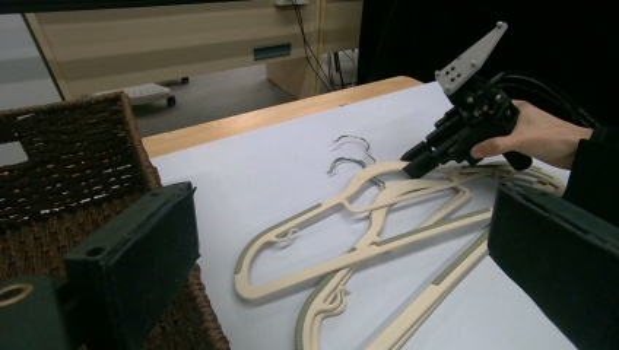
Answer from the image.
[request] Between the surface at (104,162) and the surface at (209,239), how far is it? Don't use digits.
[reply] one hundred forty millimetres
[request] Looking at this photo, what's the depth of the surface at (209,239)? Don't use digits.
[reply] three hundred twenty-one millimetres
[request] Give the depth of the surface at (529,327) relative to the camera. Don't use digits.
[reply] two hundred sixty-one millimetres
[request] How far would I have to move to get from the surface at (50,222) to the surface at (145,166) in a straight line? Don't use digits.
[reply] one hundred ninety-four millimetres
